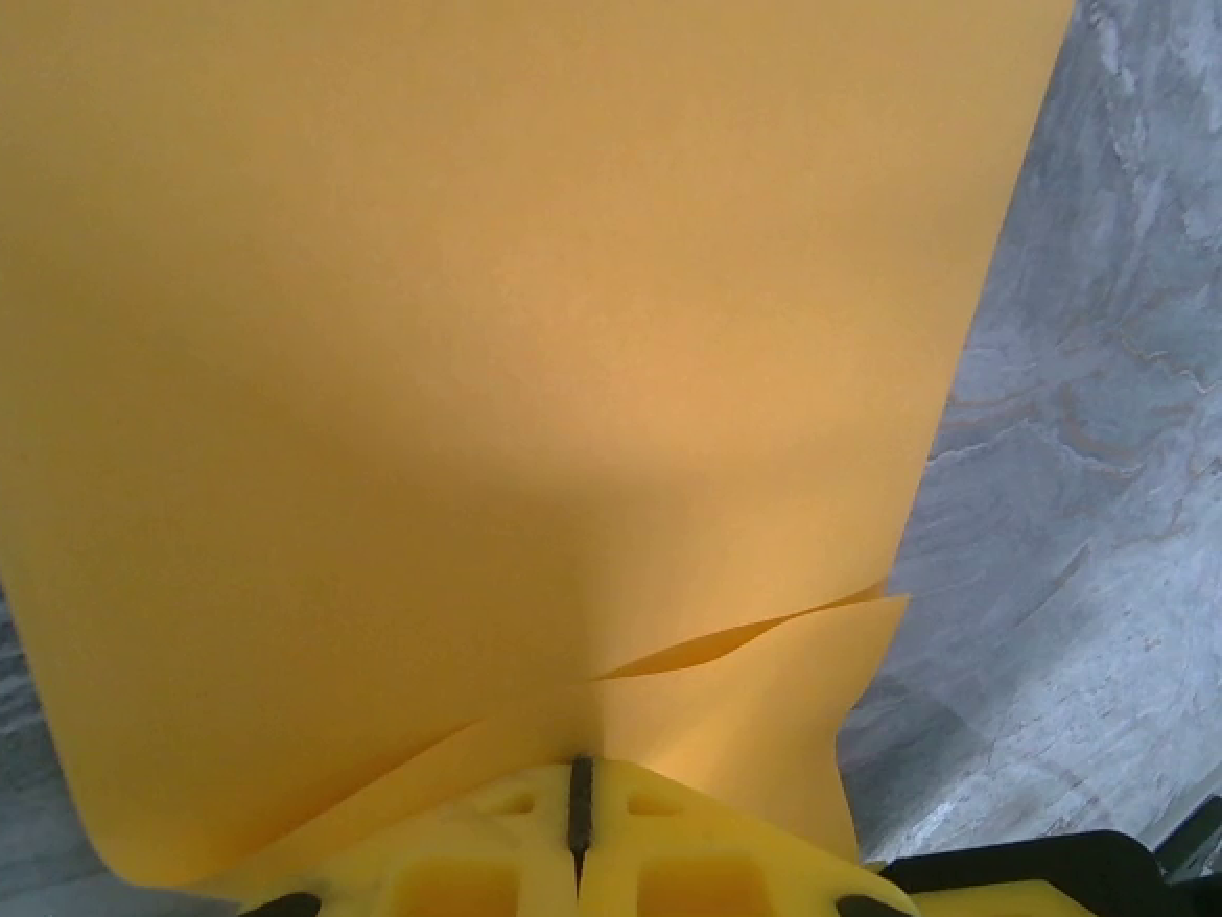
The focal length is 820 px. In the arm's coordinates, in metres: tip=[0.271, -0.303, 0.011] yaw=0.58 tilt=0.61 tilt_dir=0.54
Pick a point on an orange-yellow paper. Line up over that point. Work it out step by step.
Orange-yellow paper: pixel (416, 364)
Spot straight below the gripper: (565, 800)
Offset right in the image ~ -0.014 m
Offset up in the image ~ 0.055 m
Image right, in the arm's axes = (cos(yaw), sin(yaw)) = (cos(0.58), sin(0.58)) = (0.836, 0.548)
Image up, in the arm's axes = (-sin(yaw), cos(yaw)) = (-0.548, 0.836)
Move = offset right * image right + offset up * image up = -0.014 * (0.836, 0.548) + 0.055 * (-0.548, 0.836) = (-0.042, 0.038) m
Goal = tip + move = (0.271, -0.303) + (-0.042, 0.038) = (0.229, -0.265) m
Distance to move = sqrt((-0.042)**2 + 0.038**2) = 0.057 m
Lined up before the move (within 0.02 m)? 0.057 >= 0.02, so no
